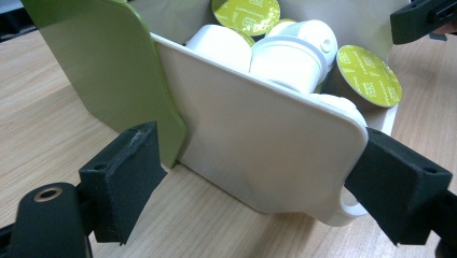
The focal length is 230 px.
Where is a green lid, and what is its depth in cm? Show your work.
Location: (248, 15)
Endpoints: (216, 17), (278, 17)
Span in pixels = 278 - 216 = 62 px
Actual span ~ 4.9 cm
Distance from the camera = focal length * actual span / span in pixels = 230 * 4.9 / 62 = 18.2 cm
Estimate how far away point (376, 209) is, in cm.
7.4
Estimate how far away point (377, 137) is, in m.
0.076
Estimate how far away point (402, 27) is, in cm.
14.9
